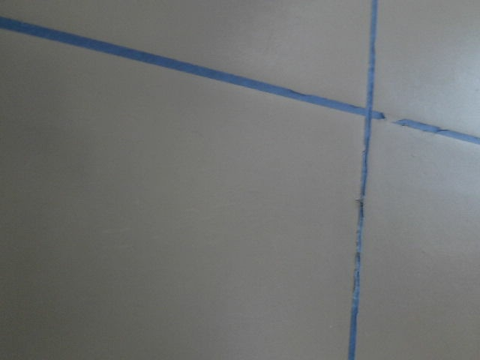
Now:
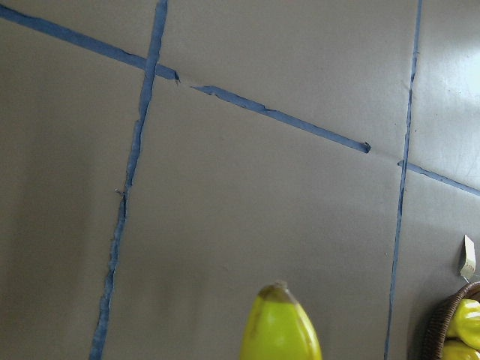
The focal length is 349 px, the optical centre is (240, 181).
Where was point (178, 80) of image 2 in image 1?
[384, 119]
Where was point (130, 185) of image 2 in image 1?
[363, 195]
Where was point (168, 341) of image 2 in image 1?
[393, 303]
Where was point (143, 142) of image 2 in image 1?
[368, 165]
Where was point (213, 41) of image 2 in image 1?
[402, 86]
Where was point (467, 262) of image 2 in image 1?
out of view
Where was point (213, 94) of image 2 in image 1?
[405, 125]
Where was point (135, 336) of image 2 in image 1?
[374, 298]
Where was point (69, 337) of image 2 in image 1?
[340, 296]
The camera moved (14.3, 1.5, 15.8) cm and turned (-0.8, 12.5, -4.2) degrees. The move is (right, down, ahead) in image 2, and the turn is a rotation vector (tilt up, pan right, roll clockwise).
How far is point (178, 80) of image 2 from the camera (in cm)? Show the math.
In image 1: (384, 119)
Lens distortion: small
Without the rotation = (384, 119) rotated by (0.8, -12.5, 4.2) degrees = (305, 125)
Parallax in x = 305 - 178 = 127 px
Pixels from centre = 305 - 240 = 65 px
Depth = (focal length · move right - pixels from centre · move ahead) / parallax = (349 · 14.3 - 65 · 15.8) / 127 = (4990.7 - 1027) / 127 = 3963.7 / 127 = 31.2 cm
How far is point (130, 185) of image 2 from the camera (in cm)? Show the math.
In image 1: (363, 195)
Lens distortion: small
Without the rotation = (363, 195) rotated by (0.8, -12.5, 4.2) degrees = (281, 195)
Parallax in x = 281 - 130 = 151 px
Pixels from centre = 281 - 240 = 41 px
Depth = (focal length · move right - pixels from centre · move ahead) / parallax = (349 · 14.3 - 41 · 15.8) / 151 = (4990.7 - 647.8) / 151 = 4342.9 / 151 = 28.8 cm
